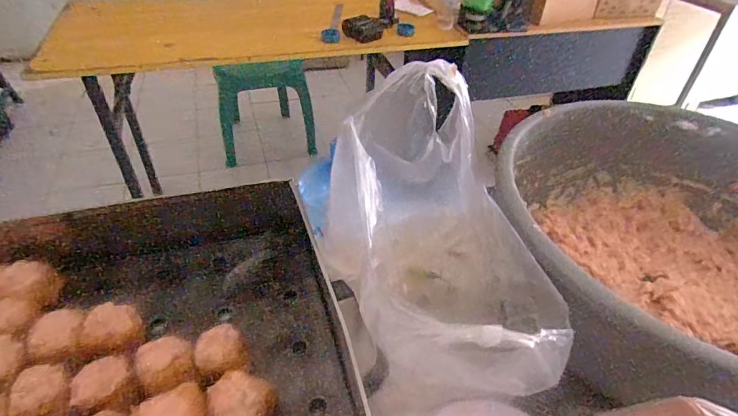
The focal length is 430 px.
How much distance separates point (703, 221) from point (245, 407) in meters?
0.571

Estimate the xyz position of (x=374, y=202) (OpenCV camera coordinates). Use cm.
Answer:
(0.4, -0.4, 33.6)

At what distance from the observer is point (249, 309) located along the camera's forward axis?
0.468 meters

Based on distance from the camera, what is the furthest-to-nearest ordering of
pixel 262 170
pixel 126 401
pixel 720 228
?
pixel 262 170, pixel 720 228, pixel 126 401

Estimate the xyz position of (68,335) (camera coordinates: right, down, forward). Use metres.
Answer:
(-0.265, 0.113, 0.385)

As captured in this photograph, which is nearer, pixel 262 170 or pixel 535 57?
pixel 535 57

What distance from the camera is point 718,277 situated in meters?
0.442

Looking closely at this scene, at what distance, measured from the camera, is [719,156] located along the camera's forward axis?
1.692 feet

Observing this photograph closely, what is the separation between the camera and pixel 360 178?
0.337m

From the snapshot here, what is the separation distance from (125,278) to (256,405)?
21.9 centimetres

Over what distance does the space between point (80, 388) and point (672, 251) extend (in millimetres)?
610

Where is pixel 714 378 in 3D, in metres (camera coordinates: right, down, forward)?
(0.205, 0.101, 0.252)

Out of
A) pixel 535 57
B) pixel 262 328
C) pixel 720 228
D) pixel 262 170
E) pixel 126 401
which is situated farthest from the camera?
pixel 262 170

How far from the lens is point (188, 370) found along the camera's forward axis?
1.244ft

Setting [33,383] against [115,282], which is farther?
[115,282]

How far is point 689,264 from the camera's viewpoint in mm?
469

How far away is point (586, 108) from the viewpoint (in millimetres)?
515

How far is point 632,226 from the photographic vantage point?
53.7cm

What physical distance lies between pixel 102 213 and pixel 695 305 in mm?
606

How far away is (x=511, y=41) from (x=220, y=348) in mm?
1384

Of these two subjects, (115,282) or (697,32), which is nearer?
(115,282)

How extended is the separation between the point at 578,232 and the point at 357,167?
0.968ft

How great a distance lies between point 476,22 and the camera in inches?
54.49
